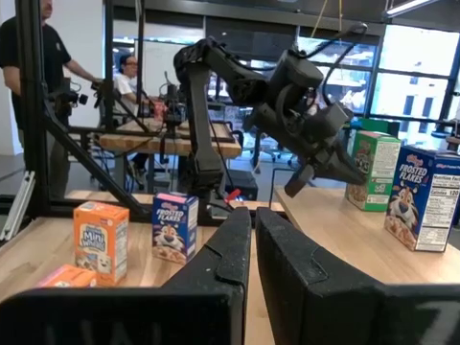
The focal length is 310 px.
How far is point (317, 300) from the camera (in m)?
0.05
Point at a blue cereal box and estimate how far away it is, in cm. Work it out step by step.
Position in the image: (429, 171)
Edge pixels: (414, 249), (435, 151)
Apparent span = sqrt((435 - 414)^2 + (249 - 151)^2) = 100 px
True span: about 12.2 cm
Distance from the camera = focal length * true span / apparent span = 310 * 12.2 / 100 = 37.8 cm
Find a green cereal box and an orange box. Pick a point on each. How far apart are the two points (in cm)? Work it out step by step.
Green cereal box: pixel (377, 147), depth: about 47.7 cm
Orange box: pixel (100, 218), depth: about 47.1 cm
Offset in the image plane: about 43.7 cm
Depth offset = 47.7 - 47.1 = 0.6 cm
Distance = sqrt(offset in the image plane^2 + depth offset^2) = sqrt(43.7^2 + 0.6^2) = 43.7 cm
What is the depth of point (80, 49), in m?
3.98
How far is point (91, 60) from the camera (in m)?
4.03
